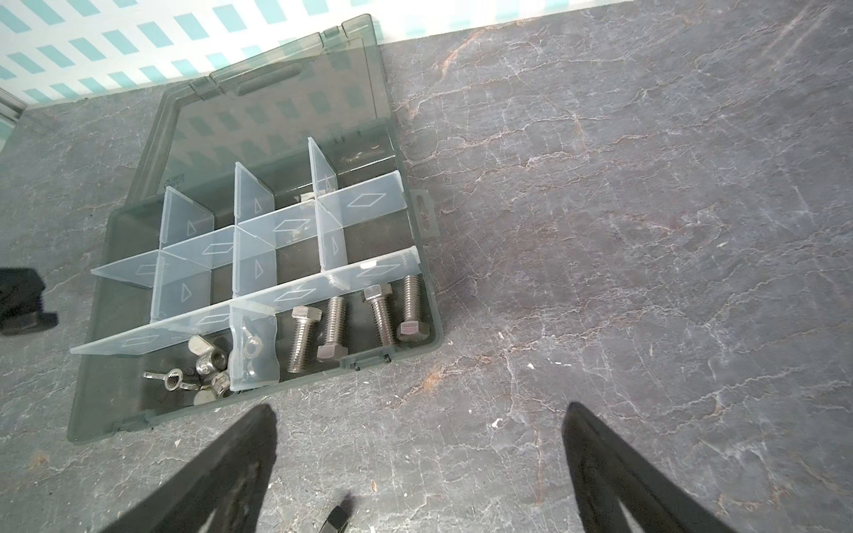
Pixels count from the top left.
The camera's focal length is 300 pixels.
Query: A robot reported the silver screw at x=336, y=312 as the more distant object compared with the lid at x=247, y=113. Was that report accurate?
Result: no
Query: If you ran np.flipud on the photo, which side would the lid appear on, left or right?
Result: left
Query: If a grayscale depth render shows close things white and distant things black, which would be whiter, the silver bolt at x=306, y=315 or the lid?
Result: the silver bolt
